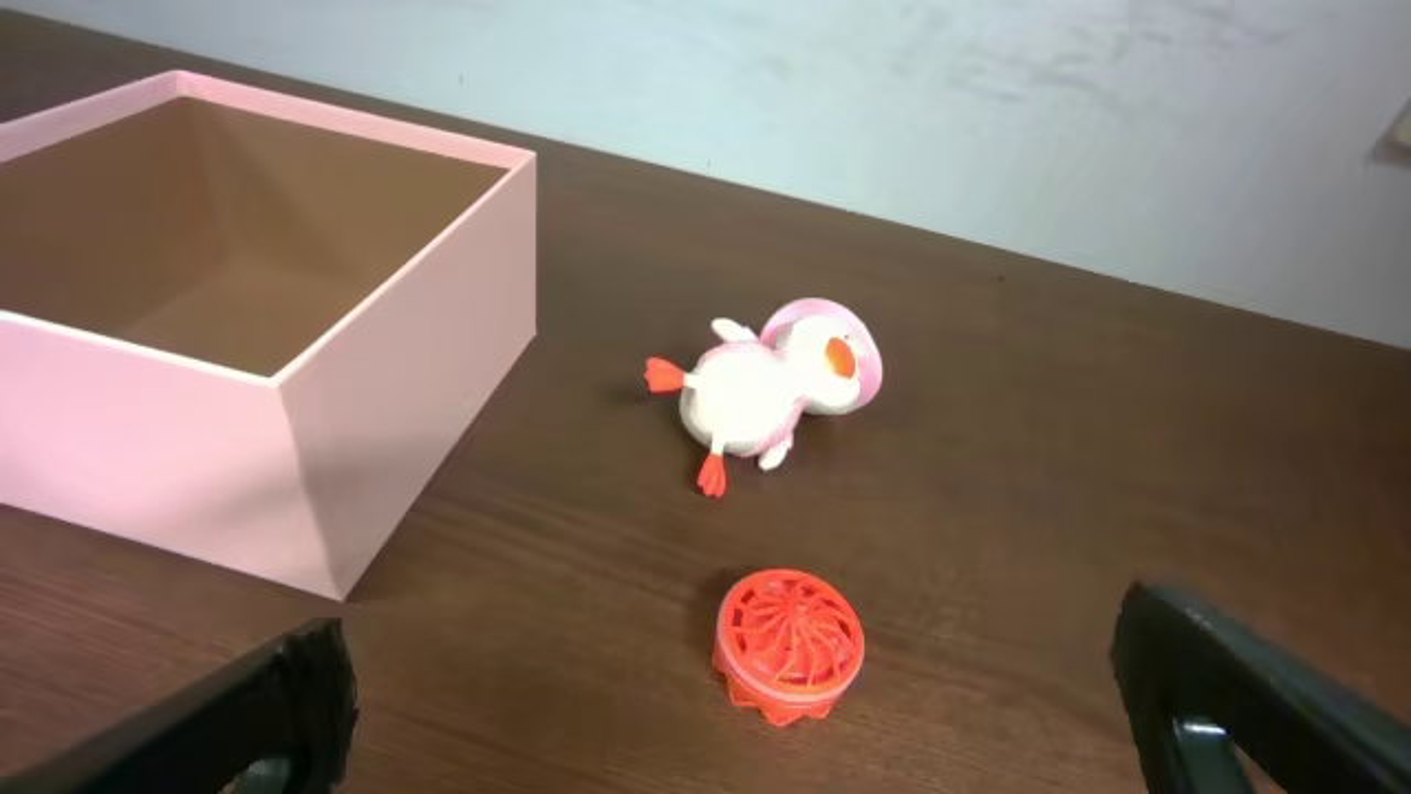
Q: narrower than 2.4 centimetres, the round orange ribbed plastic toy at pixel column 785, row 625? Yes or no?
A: no
